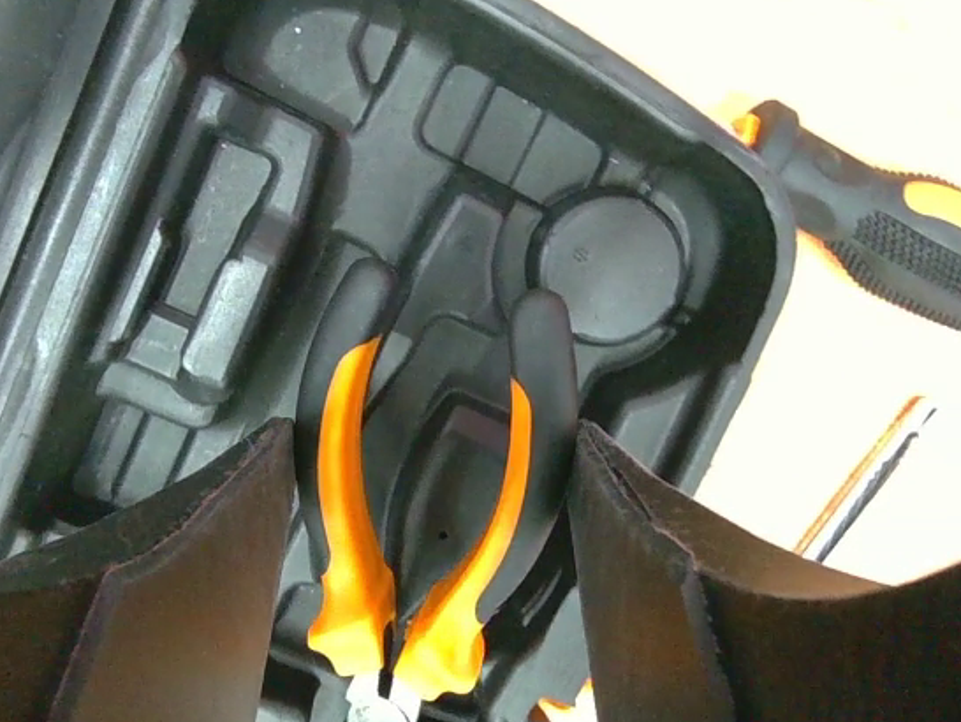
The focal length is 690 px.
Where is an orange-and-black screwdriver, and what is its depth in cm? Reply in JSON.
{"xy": [916, 240], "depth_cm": 15.8}
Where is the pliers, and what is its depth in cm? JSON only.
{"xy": [439, 663], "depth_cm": 13.8}
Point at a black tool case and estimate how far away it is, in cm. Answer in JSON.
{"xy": [154, 173], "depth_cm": 13.5}
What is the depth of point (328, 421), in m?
0.13
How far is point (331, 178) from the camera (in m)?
0.16
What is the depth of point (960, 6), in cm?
17.5
